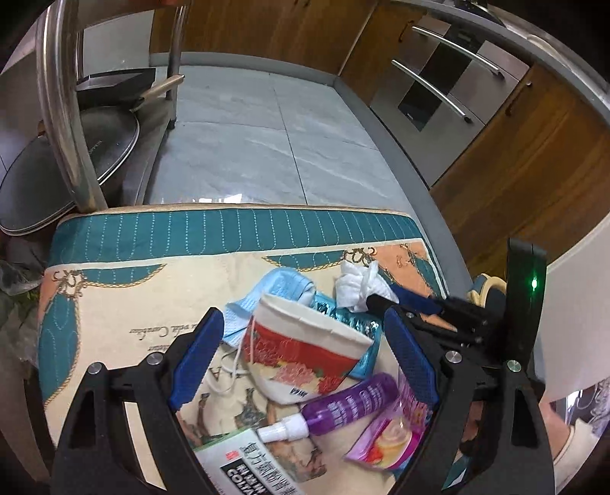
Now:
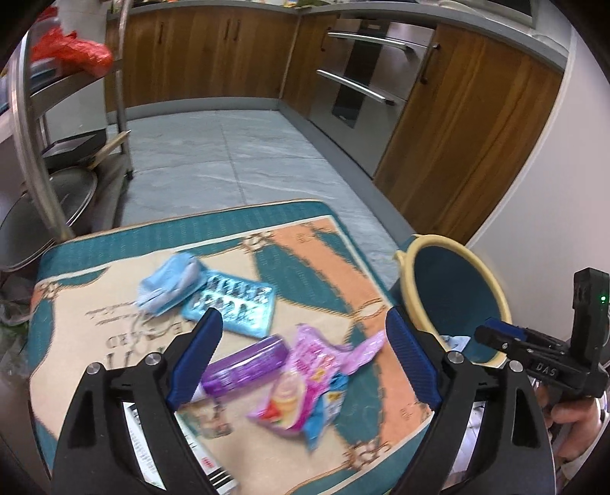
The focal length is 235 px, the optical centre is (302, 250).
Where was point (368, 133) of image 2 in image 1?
[436, 141]
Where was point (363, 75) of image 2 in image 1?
[442, 82]
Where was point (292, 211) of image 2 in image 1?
[390, 226]
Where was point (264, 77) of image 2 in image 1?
[327, 50]
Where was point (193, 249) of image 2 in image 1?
[288, 257]
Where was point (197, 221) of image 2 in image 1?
[290, 216]
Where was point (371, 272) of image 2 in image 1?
hidden
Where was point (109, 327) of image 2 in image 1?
hidden
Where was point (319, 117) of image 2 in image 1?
[382, 108]
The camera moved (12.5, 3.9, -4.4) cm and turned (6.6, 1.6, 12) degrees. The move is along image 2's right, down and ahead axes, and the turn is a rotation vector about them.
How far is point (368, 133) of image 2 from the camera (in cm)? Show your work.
In image 1: (436, 141)
Lens distortion: too large to triangulate
Estimated depth ≈ 75.3 cm
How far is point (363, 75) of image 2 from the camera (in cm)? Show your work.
In image 1: (442, 82)
Lens distortion: too large to triangulate
Estimated depth ≈ 68.5 cm
